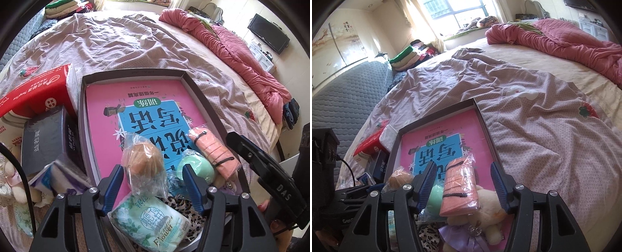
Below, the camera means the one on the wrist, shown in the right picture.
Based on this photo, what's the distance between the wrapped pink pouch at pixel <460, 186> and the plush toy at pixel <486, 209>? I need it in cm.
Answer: roughly 4.0 centimetres
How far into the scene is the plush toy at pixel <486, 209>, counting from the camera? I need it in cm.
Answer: Looks like 10.8 centimetres.
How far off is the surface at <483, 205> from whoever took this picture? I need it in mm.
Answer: The surface at <483, 205> sits about 113 millimetres away.
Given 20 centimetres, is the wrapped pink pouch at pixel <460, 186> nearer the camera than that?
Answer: yes
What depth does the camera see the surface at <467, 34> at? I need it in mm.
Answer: Maybe 2088 millimetres.
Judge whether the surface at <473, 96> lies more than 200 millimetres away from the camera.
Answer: yes
